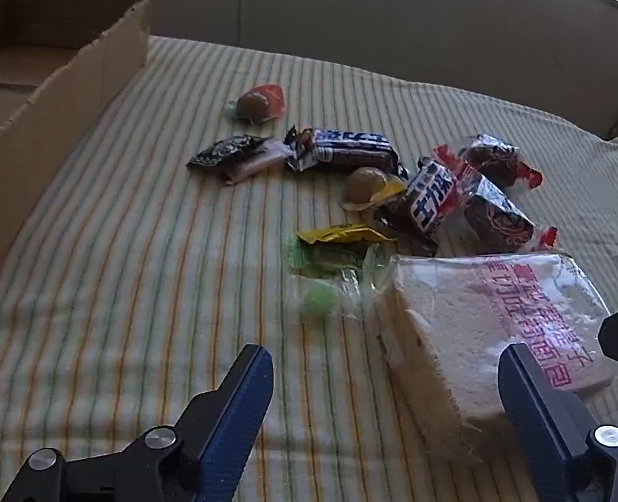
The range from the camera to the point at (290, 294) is 20 centimetres.
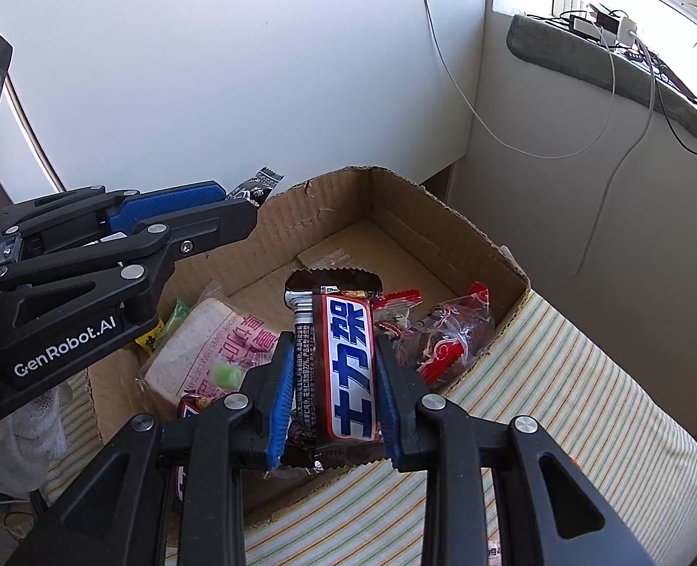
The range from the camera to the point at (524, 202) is 52 centimetres.
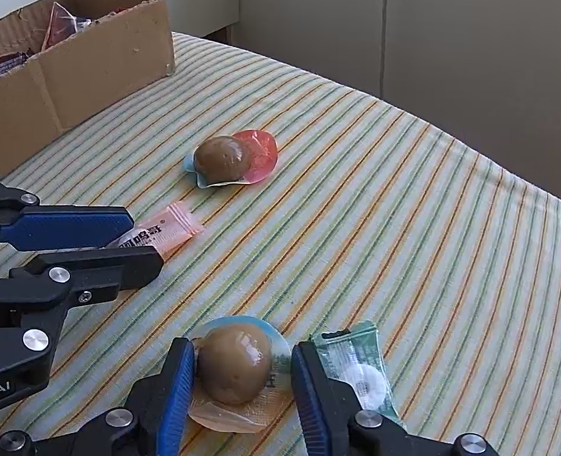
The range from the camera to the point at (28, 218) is 11 centimetres.
